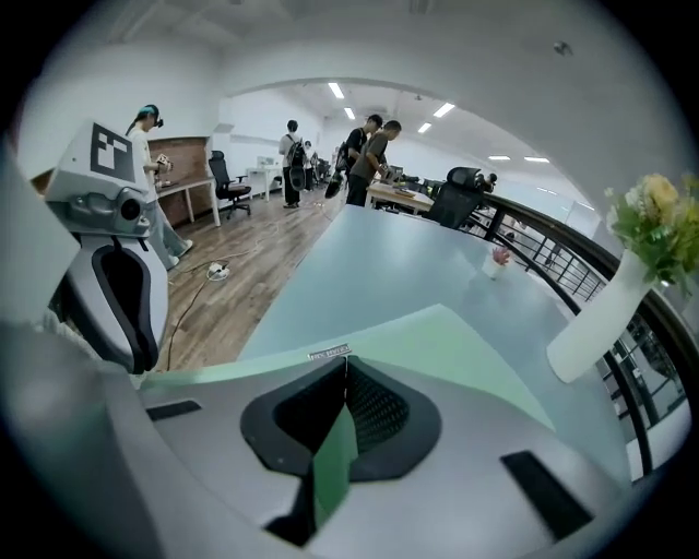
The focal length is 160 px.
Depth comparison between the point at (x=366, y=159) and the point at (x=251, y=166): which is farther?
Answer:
The point at (x=251, y=166) is deeper.
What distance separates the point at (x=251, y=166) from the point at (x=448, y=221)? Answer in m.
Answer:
Somewhere around 4.14 m.
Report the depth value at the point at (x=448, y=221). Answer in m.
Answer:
Its depth is about 1.06 m.
